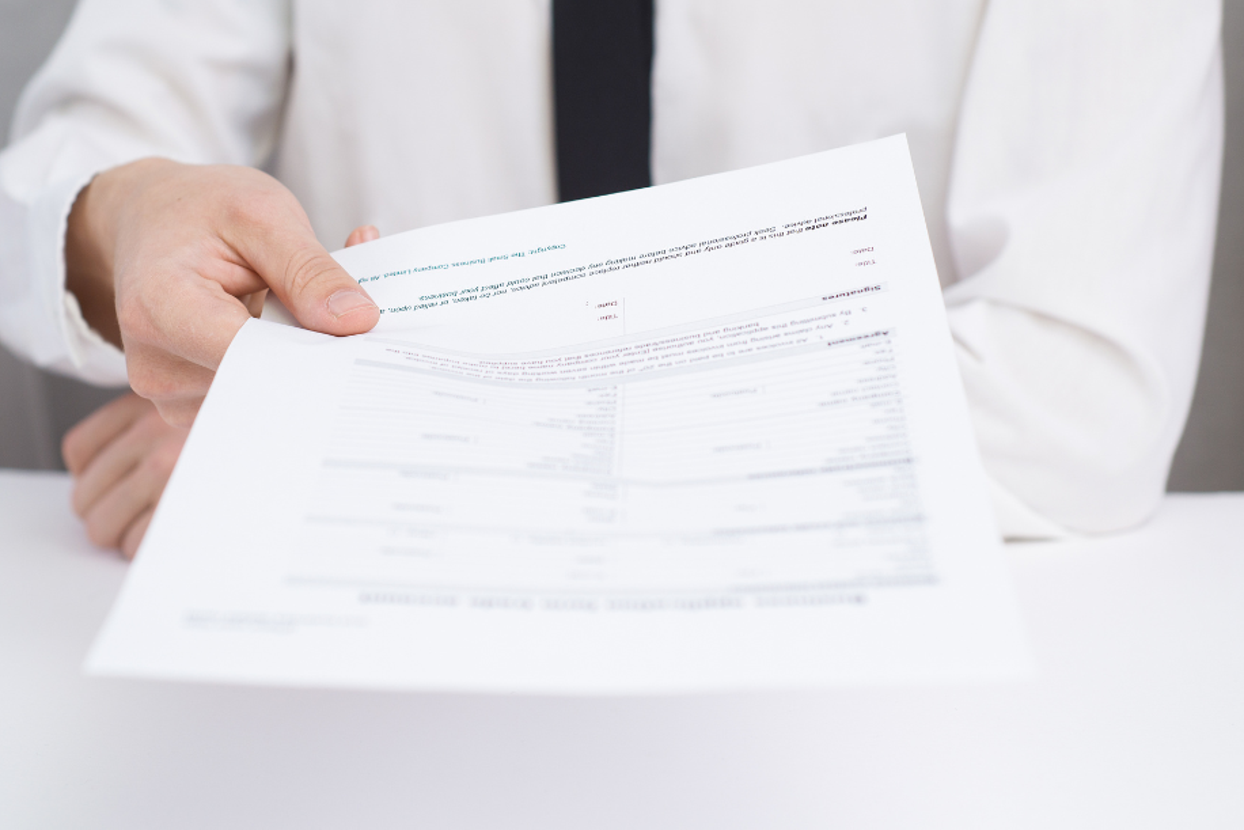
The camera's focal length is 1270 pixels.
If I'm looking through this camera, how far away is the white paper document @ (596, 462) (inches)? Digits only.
13.3
